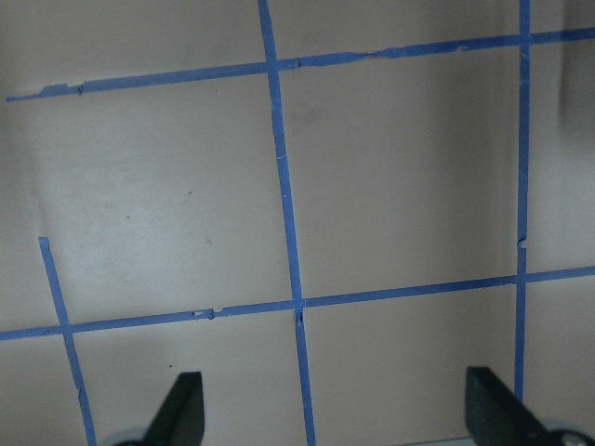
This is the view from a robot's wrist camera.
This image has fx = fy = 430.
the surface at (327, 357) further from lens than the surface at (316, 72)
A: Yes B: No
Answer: A
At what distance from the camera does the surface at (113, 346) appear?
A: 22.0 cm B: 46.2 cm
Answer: B
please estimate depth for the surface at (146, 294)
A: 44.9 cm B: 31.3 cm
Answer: A
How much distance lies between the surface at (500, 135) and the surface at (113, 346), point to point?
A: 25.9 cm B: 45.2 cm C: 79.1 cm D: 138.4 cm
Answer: B
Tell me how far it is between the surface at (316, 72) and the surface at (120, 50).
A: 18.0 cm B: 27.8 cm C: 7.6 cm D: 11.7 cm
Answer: A
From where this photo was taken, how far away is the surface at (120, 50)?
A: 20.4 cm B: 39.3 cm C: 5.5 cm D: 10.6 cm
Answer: B
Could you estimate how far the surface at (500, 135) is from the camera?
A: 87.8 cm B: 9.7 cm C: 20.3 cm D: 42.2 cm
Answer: D
